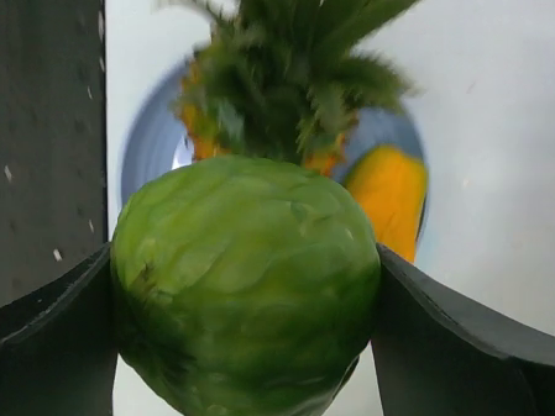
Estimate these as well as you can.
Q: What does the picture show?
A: A dark gripper holds a rounded green object above a bluish-grey dish with a spiky green-leaved, pineapple-like item and a yellow-orange piece.
Q: What's the distance between the green ball at (246, 291) and the spot at (388, 9), in mm?
A: 115 mm.
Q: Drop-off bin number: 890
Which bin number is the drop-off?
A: Bin 890
Q: Say the depth of the green ball at (246, 291). [mm]
A: 102 mm.
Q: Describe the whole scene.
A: A rounded green object fills the foreground between two dark gripper fingers. Behind it, a bluish-grey dish on a white surface holds something like a pineapple and a yellow-orange piece. A dark area with small pale spots runs along the left side.
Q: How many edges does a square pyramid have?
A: Eight edges
Q: From the camera, how far is the yellow-orange wedge at (388, 193), in mm?
A: 275 mm.
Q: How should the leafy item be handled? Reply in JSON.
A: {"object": "leafy pineapple-like item", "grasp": "around the body, below the leaves", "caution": "avoid bending the leaves"}
Q: Can you tell how far the spot at (487, 295) is from the camera, in mm?
A: 350 mm.
